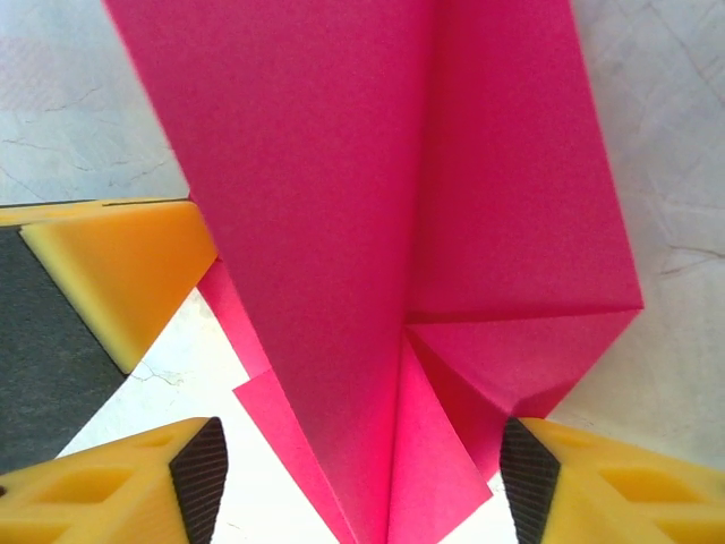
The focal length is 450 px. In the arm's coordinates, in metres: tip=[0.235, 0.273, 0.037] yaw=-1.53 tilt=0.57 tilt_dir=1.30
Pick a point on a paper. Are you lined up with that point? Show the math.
Paper: at (426, 210)
Where the gripper would land: (420, 380)
Offset right in the image: about 0.006 m
Offset up in the image: about 0.047 m
Image right, in the arm's axes = (cos(yaw), sin(yaw)) = (cos(-1.53), sin(-1.53)) = (0.041, -0.999)
Image up, in the arm's axes = (-sin(yaw), cos(yaw)) = (0.999, 0.041)
Move = offset right * image right + offset up * image up = 0.006 * (0.041, -0.999) + 0.047 * (0.999, 0.041) = (0.047, -0.004) m
Goal = tip + move = (0.235, 0.273) + (0.047, -0.004) = (0.282, 0.269) m
Length of the move = sqrt(0.047^2 + (-0.004)^2) = 0.047 m
Lined up (within 0.02 m)? 0.047 >= 0.02, so no
